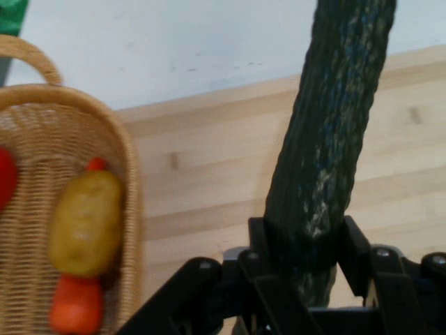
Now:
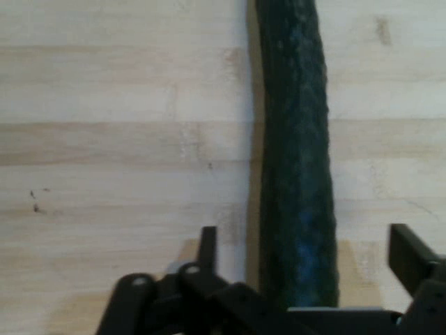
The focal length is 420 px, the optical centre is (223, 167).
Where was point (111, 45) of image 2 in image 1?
[248, 154]
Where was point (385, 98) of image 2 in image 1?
[426, 155]
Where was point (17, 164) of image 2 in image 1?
[211, 229]
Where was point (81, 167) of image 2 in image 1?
[245, 225]
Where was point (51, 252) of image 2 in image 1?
hidden
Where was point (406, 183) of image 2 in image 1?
out of view
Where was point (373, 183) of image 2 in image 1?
[428, 209]
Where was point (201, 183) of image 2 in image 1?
hidden
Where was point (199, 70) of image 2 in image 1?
hidden
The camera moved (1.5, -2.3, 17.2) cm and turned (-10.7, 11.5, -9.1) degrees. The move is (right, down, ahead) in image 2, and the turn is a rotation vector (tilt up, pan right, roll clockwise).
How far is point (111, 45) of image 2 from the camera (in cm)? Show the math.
In image 1: (248, 154)
Lens distortion: small
Without the rotation = (248, 154) rotated by (10.7, -11.5, 9.1) degrees = (171, 71)
Parallax in x = 171 - 111 = 60 px
Pixels from centre = 171 - 223 = -52 px
Depth = (focal length × move right - pixels from centre × move ahead) / parallax = (420 × 1.5 - (-52) × 17.2) / 60 = (630 - (-894.4)) / 60 = 1524.4 / 60 = 25.4 cm
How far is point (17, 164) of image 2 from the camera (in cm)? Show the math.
In image 1: (211, 229)
Lens distortion: small
Without the rotation = (211, 229) rotated by (10.7, -11.5, 9.1) degrees = (122, 141)
Parallax in x = 122 - 17 = 105 px
Pixels from centre = 122 - 223 = -101 px
Depth = (focal length × move right - pixels from centre × move ahead) / parallax = (420 × 1.5 - (-101) × 17.2) / 105 = (630 - (-1737.2)) / 105 = 2367.2 / 105 = 22.5 cm
